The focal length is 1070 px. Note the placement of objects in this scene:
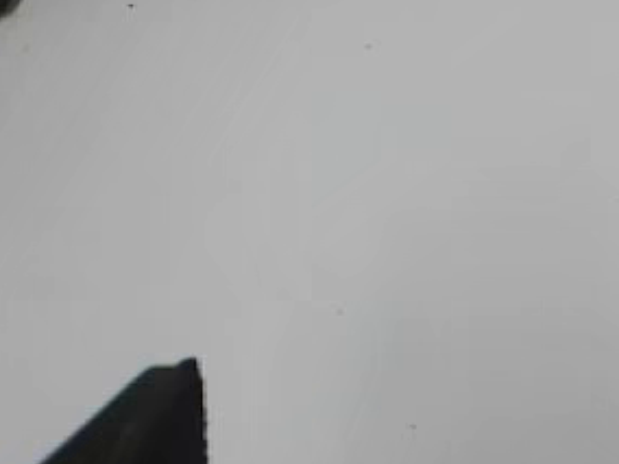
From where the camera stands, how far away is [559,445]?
35.2 cm

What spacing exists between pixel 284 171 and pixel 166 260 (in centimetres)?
5.7

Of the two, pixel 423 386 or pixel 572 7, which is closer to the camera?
pixel 423 386

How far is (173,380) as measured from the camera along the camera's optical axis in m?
0.114

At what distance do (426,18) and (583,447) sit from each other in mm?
199

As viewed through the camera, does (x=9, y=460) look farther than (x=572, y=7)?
No

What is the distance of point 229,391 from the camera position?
0.371 metres

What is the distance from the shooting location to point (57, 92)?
44.2cm

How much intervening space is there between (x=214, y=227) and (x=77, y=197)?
2.09 inches

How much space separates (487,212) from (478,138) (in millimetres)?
35

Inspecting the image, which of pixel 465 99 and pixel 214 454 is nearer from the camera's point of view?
pixel 214 454

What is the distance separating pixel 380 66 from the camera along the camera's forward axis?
442 millimetres

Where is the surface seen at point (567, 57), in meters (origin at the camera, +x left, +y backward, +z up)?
(-0.108, -0.441, 0.074)

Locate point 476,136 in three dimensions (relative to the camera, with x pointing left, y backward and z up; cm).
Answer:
(-6.6, -42.2, 3.8)

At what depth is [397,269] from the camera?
15.42 inches

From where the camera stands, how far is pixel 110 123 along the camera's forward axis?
1.422ft

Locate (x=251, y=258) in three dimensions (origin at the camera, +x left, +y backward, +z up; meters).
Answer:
(0.021, -0.398, -0.010)

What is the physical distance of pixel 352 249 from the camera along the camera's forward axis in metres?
0.397

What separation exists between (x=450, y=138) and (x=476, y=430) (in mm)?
123

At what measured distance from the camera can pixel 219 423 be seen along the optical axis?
1.197 feet
